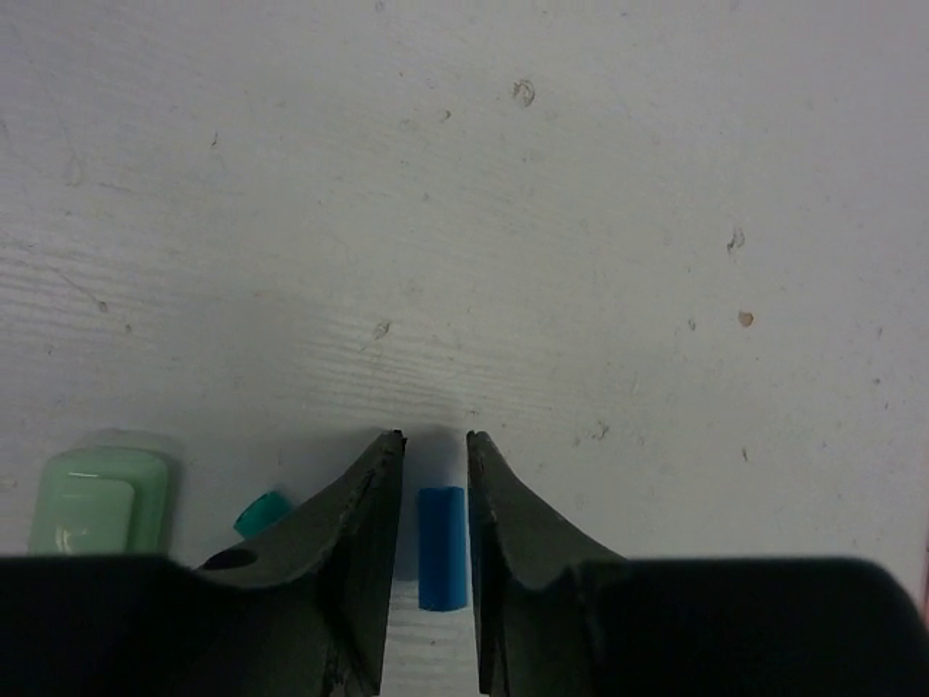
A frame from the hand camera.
Question: Give me the fingertip distance to the blue cap at (443, 536). A rough figure will do.
Answer: 1 inch.

